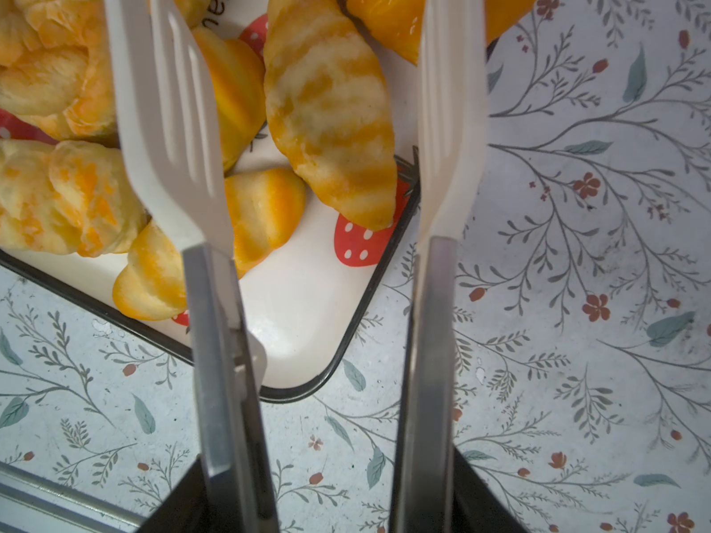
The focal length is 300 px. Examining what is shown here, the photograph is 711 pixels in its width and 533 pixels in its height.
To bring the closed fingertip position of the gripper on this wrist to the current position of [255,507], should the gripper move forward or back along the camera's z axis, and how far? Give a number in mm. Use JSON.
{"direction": "back", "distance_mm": 38}

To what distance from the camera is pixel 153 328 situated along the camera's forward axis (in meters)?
0.189

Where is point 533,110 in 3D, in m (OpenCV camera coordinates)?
(0.112, -0.093, 0.197)

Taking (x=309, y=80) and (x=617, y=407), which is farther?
(x=617, y=407)

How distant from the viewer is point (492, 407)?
219 millimetres

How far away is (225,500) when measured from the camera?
54 millimetres

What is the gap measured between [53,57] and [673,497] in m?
0.458

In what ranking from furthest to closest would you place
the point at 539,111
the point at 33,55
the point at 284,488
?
the point at 284,488 → the point at 539,111 → the point at 33,55

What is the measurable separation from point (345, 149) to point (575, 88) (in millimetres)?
157

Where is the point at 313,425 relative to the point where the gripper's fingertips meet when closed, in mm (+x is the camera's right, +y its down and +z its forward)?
(-22, 58, 119)

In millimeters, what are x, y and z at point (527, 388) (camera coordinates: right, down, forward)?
(117, 79, 218)

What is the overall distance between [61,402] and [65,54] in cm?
21.6

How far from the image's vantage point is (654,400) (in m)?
0.224

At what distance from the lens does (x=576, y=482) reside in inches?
8.98

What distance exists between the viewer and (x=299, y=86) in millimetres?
142

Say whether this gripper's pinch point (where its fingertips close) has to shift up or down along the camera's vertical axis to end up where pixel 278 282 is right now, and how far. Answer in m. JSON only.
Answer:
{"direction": "up", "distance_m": 0.039}

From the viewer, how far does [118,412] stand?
206 mm

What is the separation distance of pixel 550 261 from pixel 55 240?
0.974 ft

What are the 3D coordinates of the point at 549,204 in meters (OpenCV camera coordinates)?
(0.125, -0.038, 0.205)

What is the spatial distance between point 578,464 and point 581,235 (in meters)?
0.152

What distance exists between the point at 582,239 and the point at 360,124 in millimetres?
165

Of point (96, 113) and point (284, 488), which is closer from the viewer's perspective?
point (96, 113)

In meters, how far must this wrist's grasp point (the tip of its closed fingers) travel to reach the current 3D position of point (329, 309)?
0.107

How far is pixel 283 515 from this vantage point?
0.221 metres

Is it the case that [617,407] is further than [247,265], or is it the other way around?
[617,407]

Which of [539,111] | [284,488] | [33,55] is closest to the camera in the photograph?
[33,55]

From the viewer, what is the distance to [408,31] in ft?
0.510
